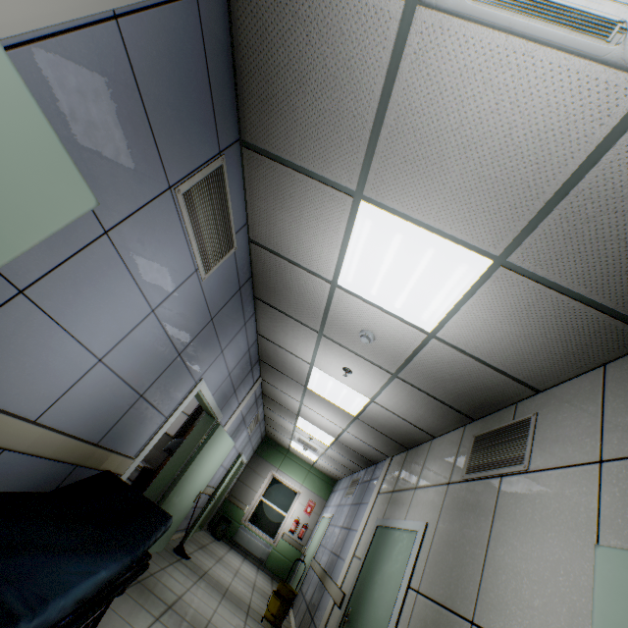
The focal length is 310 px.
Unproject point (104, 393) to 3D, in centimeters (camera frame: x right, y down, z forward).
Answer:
(-160, 61, 239)

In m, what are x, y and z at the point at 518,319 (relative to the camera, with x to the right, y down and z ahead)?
(1.44, 0.04, 2.22)

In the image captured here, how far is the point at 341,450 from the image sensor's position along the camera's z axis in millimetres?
7523

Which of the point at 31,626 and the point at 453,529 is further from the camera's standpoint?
the point at 453,529

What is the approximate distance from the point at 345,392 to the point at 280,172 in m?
3.42

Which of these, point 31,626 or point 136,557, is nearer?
point 31,626

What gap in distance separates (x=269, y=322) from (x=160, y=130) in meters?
2.86

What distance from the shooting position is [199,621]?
13.2 ft

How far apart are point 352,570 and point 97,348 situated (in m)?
4.94

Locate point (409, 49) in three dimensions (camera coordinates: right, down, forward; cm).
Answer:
(44, -122, 145)

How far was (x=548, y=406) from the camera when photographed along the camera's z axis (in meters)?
2.48

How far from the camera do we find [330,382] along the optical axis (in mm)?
4801

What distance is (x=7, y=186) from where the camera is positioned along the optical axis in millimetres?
1075

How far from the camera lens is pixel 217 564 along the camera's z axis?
697cm

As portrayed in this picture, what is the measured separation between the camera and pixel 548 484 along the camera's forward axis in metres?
2.07

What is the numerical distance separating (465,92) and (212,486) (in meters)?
8.70

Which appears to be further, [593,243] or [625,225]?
[593,243]

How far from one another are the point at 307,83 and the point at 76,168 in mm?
1286

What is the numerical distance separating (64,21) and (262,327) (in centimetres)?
368

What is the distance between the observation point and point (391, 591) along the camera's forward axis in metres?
3.28

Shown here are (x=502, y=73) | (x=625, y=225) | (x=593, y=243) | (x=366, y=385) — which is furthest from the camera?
(x=366, y=385)

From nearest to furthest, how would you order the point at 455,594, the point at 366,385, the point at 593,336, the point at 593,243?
the point at 593,243 < the point at 593,336 < the point at 455,594 < the point at 366,385

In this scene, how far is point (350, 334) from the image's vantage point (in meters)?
3.49
